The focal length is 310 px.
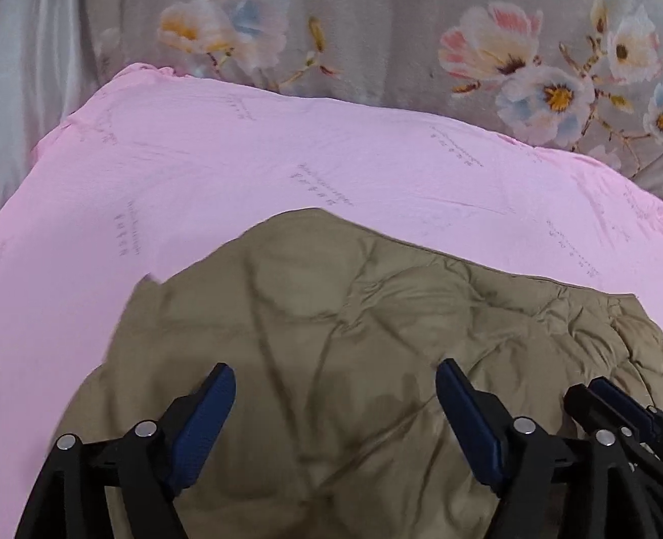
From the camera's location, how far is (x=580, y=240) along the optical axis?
0.327 meters

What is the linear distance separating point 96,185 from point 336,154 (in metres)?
0.311

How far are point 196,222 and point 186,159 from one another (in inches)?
4.49

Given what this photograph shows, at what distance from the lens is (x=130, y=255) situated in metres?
0.239

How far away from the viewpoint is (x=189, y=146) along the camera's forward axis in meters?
0.345

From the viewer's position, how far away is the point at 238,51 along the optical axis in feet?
1.463

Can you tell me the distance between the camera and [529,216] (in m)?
0.343

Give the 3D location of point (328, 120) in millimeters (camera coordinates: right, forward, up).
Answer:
(-4, 448, 233)

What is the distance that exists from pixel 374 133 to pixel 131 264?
367 millimetres

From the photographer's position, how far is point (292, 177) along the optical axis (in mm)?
351

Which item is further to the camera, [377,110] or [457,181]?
[377,110]

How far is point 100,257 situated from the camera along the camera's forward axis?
0.232 meters

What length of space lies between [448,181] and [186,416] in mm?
385

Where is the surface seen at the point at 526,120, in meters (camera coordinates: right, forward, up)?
(0.378, 0.467, 0.293)

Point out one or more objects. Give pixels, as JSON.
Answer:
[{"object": "brown puffy jacket", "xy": [359, 334]}]

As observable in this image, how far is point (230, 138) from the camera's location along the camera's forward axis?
0.370 m

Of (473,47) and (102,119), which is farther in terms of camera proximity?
(473,47)

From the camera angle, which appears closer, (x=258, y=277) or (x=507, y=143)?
(x=258, y=277)
